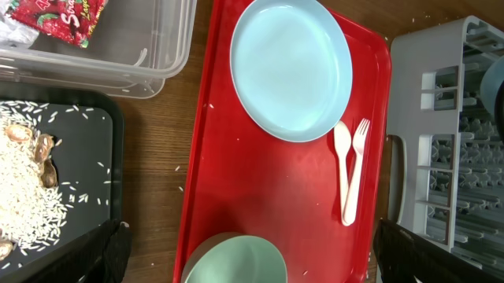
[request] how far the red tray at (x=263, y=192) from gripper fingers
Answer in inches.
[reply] From the end effector fingertips to the red tray it is 9.0 inches.
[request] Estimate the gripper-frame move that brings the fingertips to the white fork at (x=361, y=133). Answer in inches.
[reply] The TCP reaches the white fork at (x=361, y=133) after a tool-frame translation of 6.5 inches right, 3.4 inches down and 11.2 inches forward.
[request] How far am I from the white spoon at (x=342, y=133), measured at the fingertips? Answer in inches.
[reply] The gap from the gripper tips to the white spoon at (x=342, y=133) is around 12.1 inches.
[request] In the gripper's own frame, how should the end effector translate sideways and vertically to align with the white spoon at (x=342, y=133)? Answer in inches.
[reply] In the tool frame, pointing the fingers straight at the white spoon at (x=342, y=133) calls for a shift of 5.1 inches right and 3.1 inches down.
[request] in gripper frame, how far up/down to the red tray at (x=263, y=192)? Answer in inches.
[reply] The TCP, moving up or down in the tool frame to center on the red tray at (x=263, y=192), needs to go 4.9 inches down.
